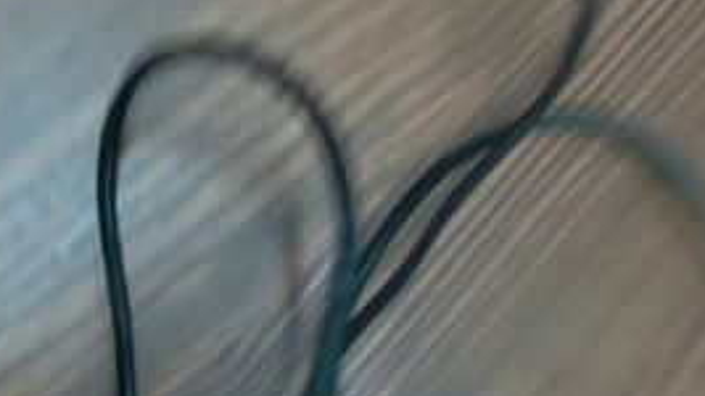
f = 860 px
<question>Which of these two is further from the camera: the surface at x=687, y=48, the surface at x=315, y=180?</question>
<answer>surface at x=687, y=48</answer>
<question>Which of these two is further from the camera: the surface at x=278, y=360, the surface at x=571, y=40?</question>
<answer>surface at x=571, y=40</answer>
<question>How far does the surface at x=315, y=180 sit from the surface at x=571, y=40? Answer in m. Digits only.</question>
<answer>0.09</answer>
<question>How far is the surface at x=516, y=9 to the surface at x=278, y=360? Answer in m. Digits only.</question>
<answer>0.13</answer>
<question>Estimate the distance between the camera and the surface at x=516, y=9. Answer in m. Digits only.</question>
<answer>0.26</answer>
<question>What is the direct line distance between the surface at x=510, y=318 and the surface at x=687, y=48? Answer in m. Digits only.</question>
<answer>0.11</answer>
